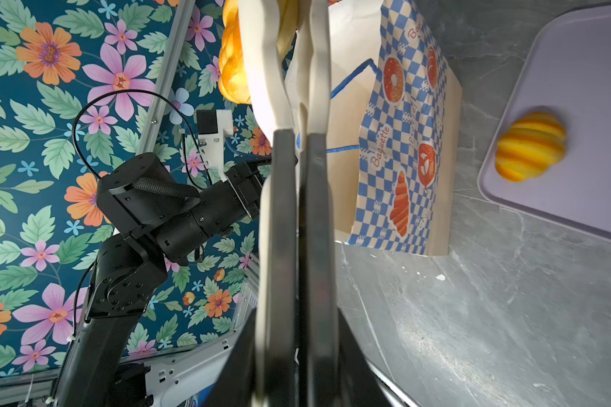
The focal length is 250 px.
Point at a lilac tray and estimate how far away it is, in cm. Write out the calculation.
Pixel: (576, 73)
Edges: (554, 18), (554, 222)
Size in pixels = 222 - 18 = 204 px
Actual size ≈ 27.8 cm
Distance from the camera = focal length * actual size / size in pixels = 250 * 27.8 / 204 = 34.1 cm
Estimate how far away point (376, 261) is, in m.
0.505
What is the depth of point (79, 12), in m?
0.500
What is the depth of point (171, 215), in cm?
27.6
